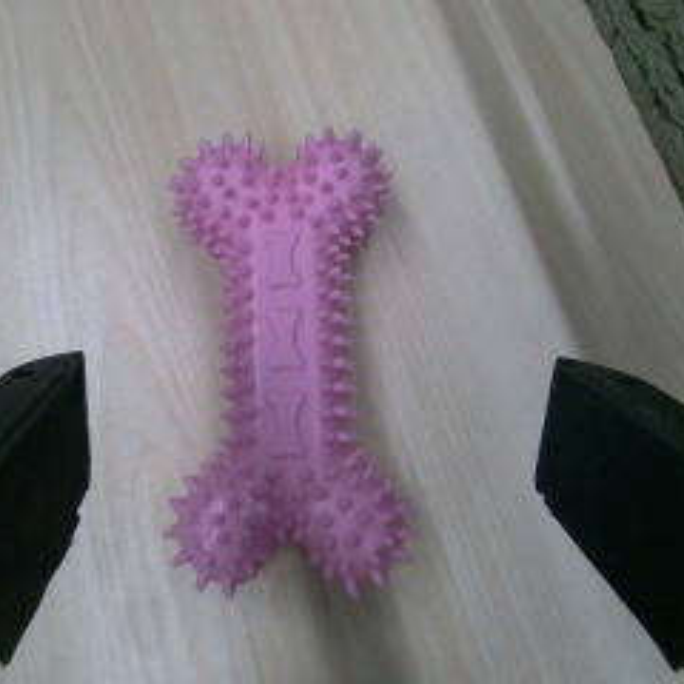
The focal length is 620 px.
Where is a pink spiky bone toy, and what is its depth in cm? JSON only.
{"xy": [289, 485], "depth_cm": 14.2}
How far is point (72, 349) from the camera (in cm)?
18.4
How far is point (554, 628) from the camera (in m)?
0.16
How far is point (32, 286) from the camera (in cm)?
19.0
